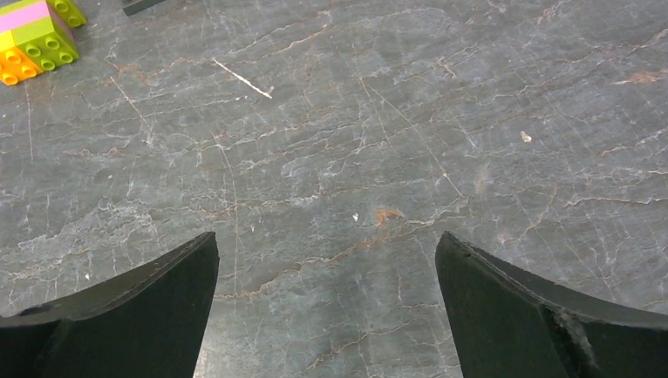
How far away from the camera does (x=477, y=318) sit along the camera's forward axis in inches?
4.25

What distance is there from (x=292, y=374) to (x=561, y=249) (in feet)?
0.633

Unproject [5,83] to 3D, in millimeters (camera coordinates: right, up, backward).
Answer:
(-278, 90, -316)

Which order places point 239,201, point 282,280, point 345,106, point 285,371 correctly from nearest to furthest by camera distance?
point 285,371 < point 282,280 < point 239,201 < point 345,106

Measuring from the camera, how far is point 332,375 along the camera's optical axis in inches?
8.88

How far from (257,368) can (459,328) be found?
0.152m

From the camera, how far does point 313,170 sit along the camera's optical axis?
280 mm

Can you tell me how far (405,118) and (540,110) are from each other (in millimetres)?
105

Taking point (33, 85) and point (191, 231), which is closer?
point (191, 231)

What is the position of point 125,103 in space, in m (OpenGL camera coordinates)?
(-0.173, 0.071, -0.310)

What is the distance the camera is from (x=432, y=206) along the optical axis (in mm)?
266

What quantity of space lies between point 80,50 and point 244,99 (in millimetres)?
164

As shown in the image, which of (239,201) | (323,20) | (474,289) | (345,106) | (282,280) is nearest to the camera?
(474,289)

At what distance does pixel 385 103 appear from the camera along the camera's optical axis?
0.301 m

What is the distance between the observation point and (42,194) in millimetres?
280

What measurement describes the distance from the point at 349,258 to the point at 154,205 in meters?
0.147

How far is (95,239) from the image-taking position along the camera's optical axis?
26.5 centimetres

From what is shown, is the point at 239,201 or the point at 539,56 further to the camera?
the point at 539,56

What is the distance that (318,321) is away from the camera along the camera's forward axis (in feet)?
0.781

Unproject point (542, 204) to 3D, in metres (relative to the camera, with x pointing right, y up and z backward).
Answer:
(0.146, -0.011, -0.264)

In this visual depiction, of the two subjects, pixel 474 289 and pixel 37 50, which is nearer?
pixel 474 289

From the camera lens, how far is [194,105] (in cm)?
30.7

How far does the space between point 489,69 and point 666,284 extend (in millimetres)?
194
